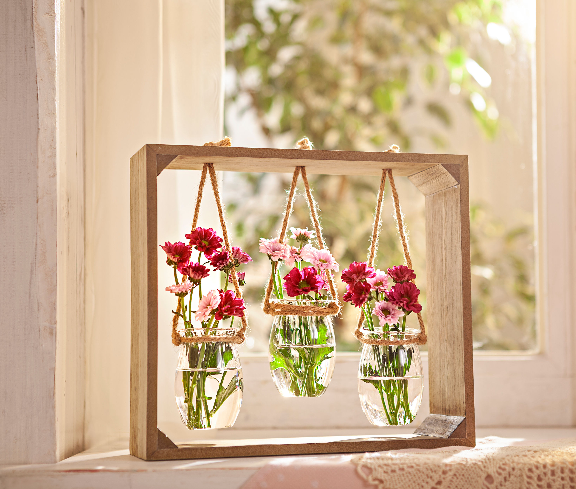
Compute the depth of the frame side post at column 143, row 304 in camera coordinates. I need it in inches. Number only. Answer: 31.6
Depth comparison between pixel column 212, row 319 and pixel column 496, row 166: which is farther? Answer: pixel column 496, row 166
Depth of the frame top rail from the viewer? I need it in inches. Number only. Answer: 32.8
How far off is the jute rope hanger at column 233, row 271 from whoever took this picture? I need it in inches. Number only. Answer: 33.2
If I'm looking through this camera, how far away is the wooden frame at column 438, row 274? I need it in inches. Number only. Answer: 35.1
What's the distance between the frame side post at column 143, row 304 and the jute rope hanger at column 233, row 271? I need it in inches. Number only. Answer: 3.7
